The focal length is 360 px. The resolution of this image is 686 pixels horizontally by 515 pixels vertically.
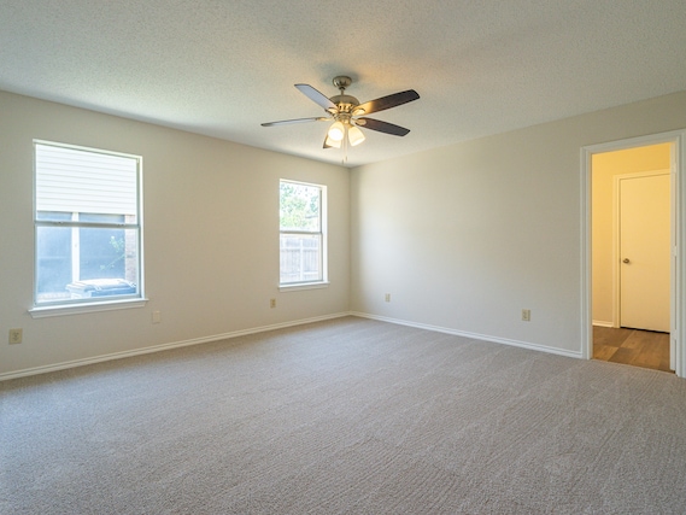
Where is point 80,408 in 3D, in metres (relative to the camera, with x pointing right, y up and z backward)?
(-1.88, -1.08, -2.51)

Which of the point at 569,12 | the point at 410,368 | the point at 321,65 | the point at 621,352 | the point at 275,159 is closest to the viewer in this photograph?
the point at 569,12

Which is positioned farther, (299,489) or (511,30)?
(511,30)

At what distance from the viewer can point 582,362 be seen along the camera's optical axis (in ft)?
12.0

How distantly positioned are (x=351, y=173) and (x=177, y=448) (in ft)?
15.8

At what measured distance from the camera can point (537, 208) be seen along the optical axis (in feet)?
13.4

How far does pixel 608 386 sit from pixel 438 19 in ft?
10.0

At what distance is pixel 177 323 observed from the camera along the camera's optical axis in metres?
4.08

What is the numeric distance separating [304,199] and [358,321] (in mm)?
2043

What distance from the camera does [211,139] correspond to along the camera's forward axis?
14.2ft

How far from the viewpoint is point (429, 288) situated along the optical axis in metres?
5.04

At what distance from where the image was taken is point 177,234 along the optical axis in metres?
4.06

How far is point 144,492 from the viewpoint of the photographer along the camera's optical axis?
65.1 inches

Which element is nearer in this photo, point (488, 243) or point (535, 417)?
point (535, 417)

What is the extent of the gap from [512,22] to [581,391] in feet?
8.87

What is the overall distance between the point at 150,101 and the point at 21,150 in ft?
3.87

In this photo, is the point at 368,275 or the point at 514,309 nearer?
the point at 514,309

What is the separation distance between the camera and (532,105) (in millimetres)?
3470

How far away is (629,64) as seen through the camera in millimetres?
2705

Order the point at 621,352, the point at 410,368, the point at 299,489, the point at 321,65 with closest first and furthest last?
the point at 299,489 < the point at 321,65 < the point at 410,368 < the point at 621,352

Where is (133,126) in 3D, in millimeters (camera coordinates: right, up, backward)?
(-2213, 1383, -3725)

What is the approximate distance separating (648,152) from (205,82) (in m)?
5.67

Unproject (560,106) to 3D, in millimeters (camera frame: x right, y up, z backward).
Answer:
(2061, 1435, -3519)
